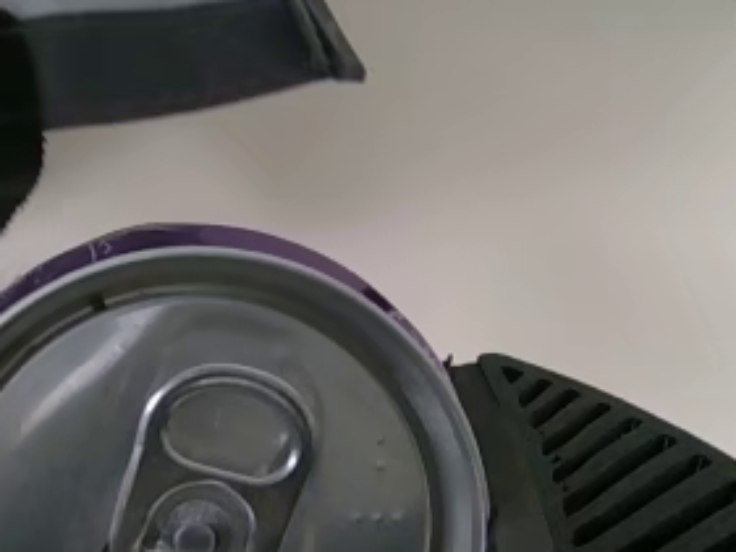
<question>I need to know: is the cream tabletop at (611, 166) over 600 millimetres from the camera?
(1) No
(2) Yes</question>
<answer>(1)</answer>
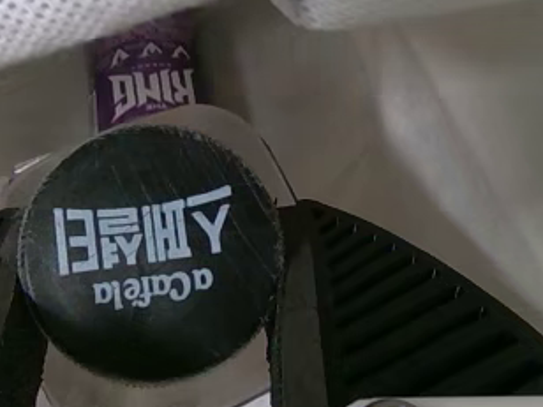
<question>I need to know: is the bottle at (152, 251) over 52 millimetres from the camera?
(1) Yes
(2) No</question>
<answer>(1)</answer>
